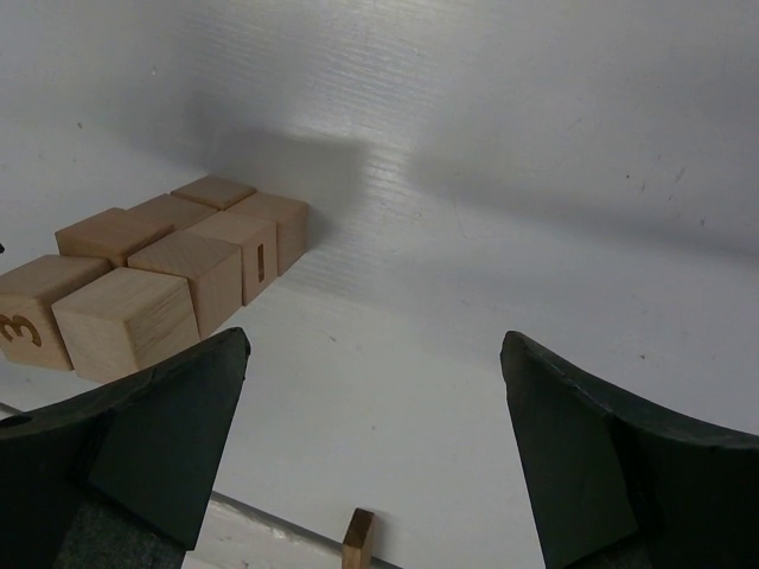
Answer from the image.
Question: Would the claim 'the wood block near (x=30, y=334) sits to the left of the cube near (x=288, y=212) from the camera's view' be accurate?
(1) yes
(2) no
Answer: (1)

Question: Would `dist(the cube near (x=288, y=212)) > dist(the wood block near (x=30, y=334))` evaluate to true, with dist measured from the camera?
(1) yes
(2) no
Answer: (1)

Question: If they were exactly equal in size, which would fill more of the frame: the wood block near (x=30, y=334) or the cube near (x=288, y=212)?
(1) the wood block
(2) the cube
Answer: (1)

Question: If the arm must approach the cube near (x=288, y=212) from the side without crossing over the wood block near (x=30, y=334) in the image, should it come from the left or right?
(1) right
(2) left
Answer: (1)

